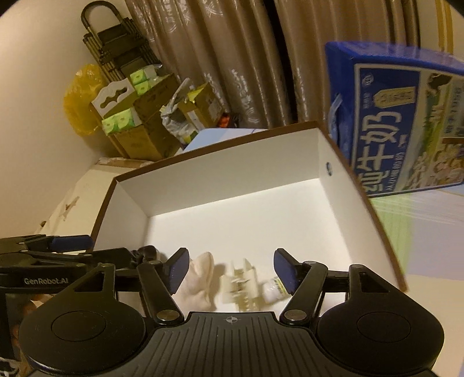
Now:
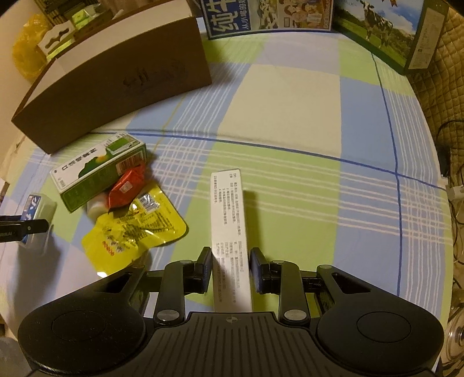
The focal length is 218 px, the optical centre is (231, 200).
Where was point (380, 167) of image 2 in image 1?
out of view
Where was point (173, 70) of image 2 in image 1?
hidden
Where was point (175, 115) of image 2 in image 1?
hidden
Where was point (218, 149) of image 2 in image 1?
out of view
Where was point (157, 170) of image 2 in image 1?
out of view
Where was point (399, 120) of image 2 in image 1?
out of view
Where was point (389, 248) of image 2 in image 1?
out of view
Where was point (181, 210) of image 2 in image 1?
out of view
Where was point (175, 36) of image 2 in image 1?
hidden
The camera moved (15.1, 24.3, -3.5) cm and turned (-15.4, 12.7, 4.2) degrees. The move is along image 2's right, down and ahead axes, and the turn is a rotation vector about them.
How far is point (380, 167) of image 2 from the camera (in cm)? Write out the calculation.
Same point in image 1: out of view, so can't triangulate
Depth by eye ≈ 20.2 cm
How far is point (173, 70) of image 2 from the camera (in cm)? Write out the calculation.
Same point in image 1: hidden, so can't triangulate
Depth by eye ≈ 25.3 cm
